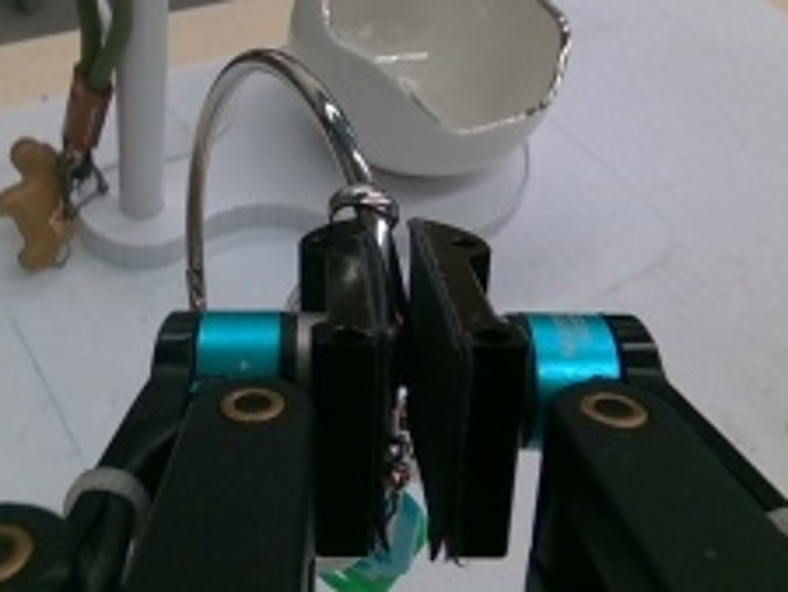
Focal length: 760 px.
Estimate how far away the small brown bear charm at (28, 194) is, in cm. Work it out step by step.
Actual size ≈ 5.5 cm
Endpoints: (16, 143), (46, 269)
Size in the image = √((46 - 16)² + (269 - 143)²) = 130 px
Distance from the camera = focal length · actual size / size in the image = 760 · 5.5 / 130 = 32.2 cm
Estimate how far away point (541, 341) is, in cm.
8.4
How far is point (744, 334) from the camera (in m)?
0.38
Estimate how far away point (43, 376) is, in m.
0.30
